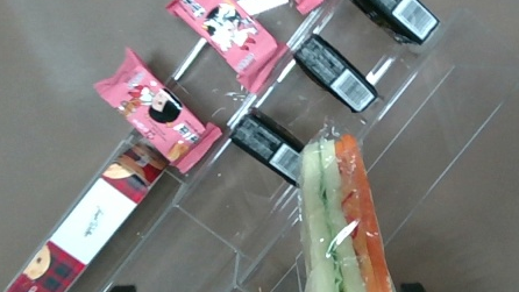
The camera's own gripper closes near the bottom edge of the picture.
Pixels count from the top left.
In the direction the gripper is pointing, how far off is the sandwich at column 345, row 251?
Roughly 13.7 cm.
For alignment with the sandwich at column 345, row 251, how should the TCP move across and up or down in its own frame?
Move the gripper 3.8 cm to the right and 4.2 cm down.
